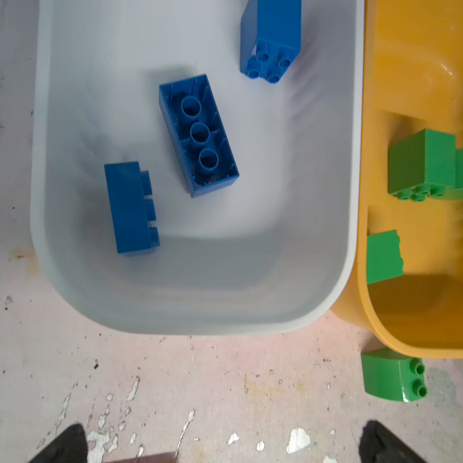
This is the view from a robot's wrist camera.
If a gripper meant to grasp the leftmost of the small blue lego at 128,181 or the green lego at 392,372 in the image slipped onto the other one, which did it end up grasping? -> the green lego
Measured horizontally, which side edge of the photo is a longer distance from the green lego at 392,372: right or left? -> left
